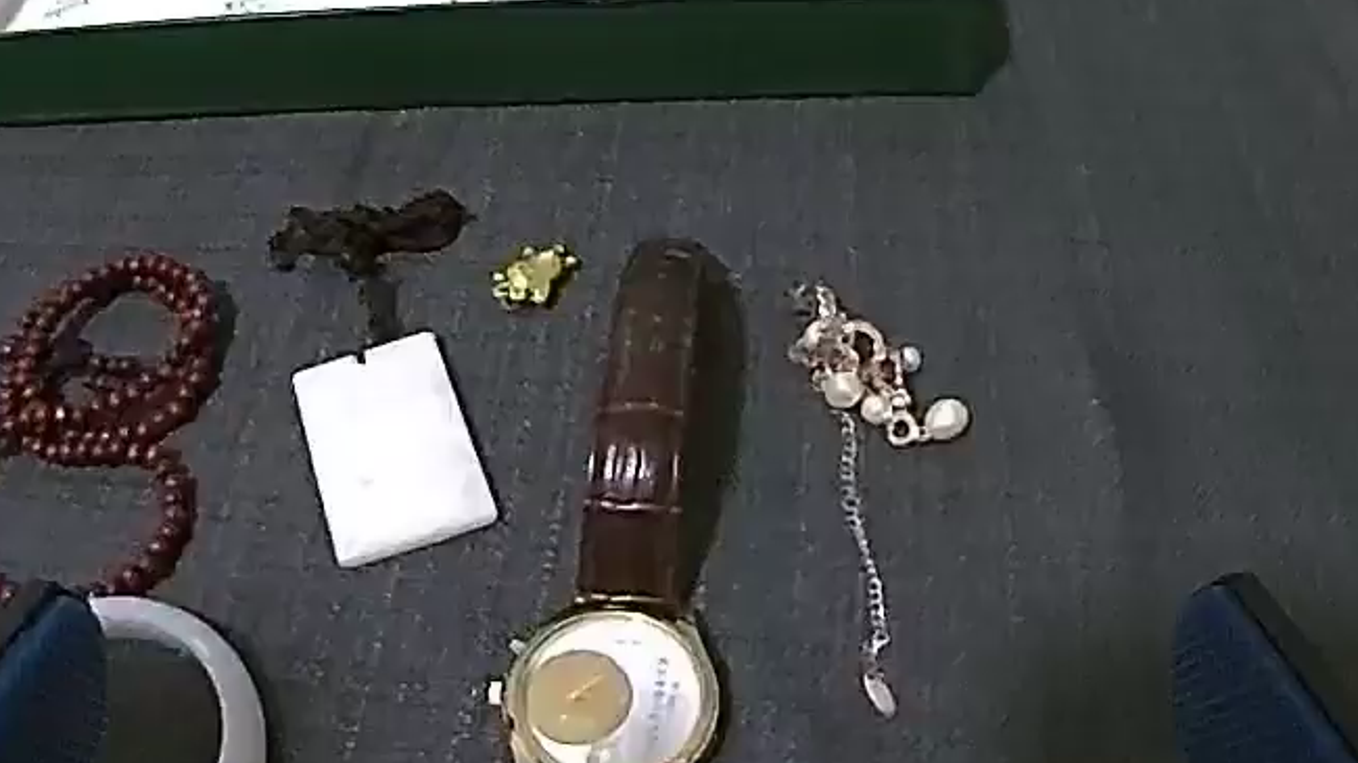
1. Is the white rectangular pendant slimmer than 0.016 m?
nope
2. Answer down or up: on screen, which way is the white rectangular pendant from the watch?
up
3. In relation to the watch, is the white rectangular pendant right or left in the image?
left
